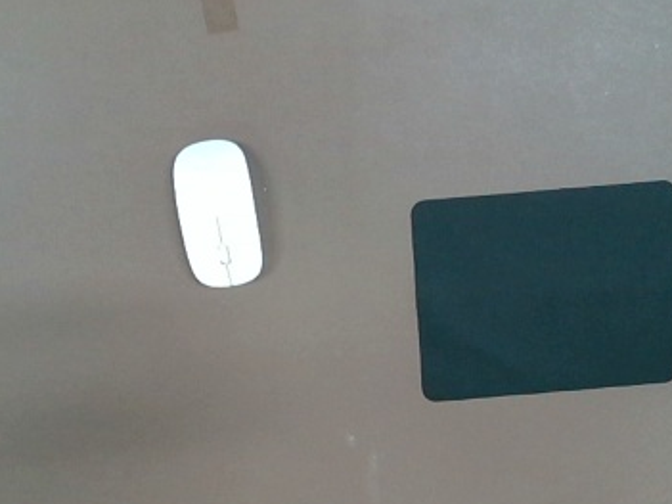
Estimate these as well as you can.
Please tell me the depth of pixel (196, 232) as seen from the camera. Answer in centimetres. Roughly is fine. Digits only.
56
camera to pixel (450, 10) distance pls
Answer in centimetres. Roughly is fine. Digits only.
56
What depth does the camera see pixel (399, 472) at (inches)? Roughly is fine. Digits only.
24
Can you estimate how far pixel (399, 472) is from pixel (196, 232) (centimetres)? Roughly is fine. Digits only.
26
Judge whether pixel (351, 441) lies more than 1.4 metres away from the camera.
No
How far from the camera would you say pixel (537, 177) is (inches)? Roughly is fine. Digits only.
23
